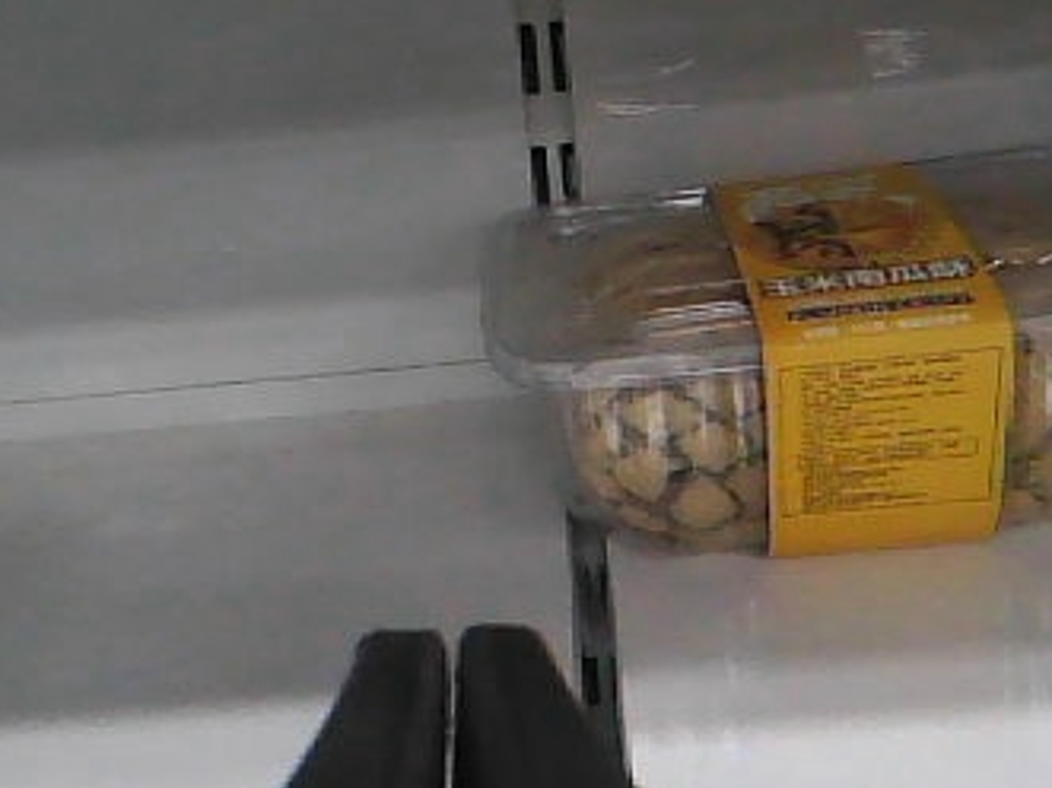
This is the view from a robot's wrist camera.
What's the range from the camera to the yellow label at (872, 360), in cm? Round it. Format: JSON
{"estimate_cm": 47}
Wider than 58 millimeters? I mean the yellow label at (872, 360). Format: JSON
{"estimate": true}
